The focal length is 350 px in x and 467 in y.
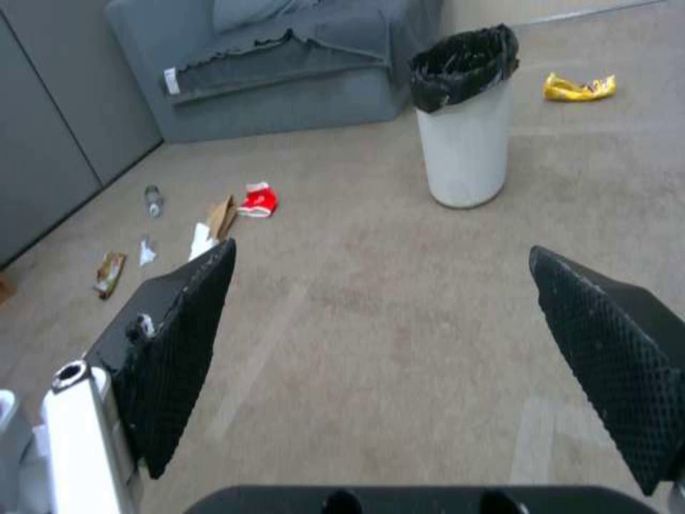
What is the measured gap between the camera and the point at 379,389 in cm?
63.4

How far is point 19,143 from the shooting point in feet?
5.042

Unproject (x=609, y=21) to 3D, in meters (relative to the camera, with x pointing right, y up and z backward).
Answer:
(1.066, 0.721, -1.377)

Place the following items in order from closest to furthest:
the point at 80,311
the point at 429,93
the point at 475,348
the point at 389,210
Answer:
1. the point at 475,348
2. the point at 429,93
3. the point at 389,210
4. the point at 80,311

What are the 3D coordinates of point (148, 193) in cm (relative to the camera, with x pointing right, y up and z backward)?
(-79.1, 21.1, -143.1)

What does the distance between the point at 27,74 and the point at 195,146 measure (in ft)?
2.338

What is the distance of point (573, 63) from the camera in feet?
4.069

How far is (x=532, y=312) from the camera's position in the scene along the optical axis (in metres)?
0.642

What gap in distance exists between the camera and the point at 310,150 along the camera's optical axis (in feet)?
4.539

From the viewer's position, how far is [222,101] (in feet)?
5.425

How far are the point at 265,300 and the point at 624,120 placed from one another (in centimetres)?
102.3

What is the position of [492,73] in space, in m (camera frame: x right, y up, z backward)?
(0.306, 0.286, -0.705)

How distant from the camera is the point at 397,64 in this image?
48.69 inches

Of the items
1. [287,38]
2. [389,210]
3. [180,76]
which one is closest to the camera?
[389,210]

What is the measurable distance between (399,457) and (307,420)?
0.174 metres

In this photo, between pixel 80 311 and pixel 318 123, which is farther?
pixel 318 123

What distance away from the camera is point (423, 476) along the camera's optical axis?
0.521 meters

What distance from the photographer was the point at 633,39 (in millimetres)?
1223

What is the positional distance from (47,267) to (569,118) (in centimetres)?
191.6

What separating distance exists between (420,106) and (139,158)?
5.877ft

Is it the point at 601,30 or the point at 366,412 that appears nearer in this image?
the point at 366,412

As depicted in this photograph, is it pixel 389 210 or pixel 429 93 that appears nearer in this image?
pixel 429 93

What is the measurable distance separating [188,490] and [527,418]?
56.9 cm
